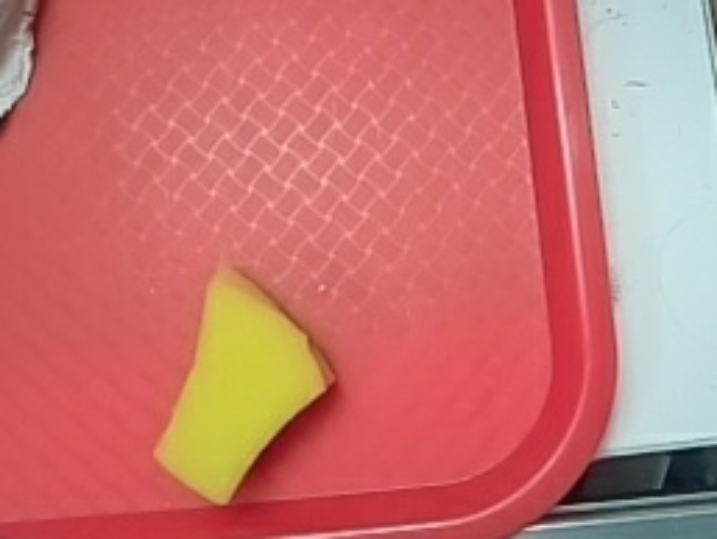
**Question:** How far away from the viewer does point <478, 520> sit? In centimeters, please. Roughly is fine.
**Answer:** 27 centimeters.

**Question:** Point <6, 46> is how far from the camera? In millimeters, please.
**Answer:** 298 millimeters.

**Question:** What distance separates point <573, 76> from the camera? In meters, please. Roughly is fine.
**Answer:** 0.28 meters.

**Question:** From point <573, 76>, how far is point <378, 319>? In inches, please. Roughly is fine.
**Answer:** 4 inches.

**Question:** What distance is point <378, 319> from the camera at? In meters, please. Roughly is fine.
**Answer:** 0.29 meters.

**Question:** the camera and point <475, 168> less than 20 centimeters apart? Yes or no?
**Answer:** No.

